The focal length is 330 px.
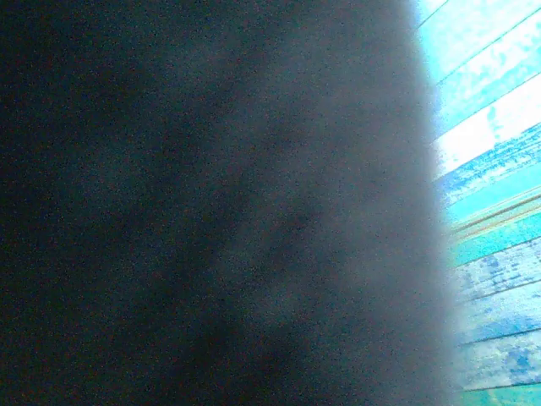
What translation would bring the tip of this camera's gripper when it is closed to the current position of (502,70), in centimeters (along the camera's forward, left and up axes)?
(38.1, -33.6, 22.7)

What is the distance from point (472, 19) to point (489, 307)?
1.745ft

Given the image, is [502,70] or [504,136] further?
[504,136]

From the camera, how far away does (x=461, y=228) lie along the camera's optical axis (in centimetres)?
77.2

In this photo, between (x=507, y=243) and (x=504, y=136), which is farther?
(x=507, y=243)

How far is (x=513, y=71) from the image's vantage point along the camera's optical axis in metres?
0.477

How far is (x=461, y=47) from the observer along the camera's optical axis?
1.486 ft

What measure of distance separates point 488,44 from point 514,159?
0.843 feet

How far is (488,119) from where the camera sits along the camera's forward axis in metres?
0.541

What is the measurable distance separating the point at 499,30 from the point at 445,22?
2.93 inches

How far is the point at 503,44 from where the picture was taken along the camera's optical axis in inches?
17.64

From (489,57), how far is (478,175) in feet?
0.826

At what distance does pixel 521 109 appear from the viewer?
1.722ft

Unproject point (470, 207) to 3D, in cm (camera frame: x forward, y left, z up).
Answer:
(71.5, -43.3, -0.9)

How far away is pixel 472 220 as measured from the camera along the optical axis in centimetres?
75.1

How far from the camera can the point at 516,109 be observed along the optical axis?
52.5 centimetres

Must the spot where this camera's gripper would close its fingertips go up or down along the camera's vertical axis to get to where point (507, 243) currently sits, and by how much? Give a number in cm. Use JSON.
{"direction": "down", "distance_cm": 5.0}

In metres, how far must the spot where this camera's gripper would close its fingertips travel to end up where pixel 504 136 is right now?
0.638

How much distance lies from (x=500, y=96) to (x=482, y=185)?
0.212m

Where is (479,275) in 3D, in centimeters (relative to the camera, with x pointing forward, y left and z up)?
(69.6, -44.2, -15.3)

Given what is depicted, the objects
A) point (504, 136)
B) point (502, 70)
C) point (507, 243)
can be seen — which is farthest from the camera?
point (507, 243)

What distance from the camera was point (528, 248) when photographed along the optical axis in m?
0.647

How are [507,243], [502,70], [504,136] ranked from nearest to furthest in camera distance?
[502,70] → [504,136] → [507,243]

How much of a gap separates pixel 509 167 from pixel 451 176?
102mm

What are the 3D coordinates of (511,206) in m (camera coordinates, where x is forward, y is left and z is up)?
(0.692, -0.508, -0.007)
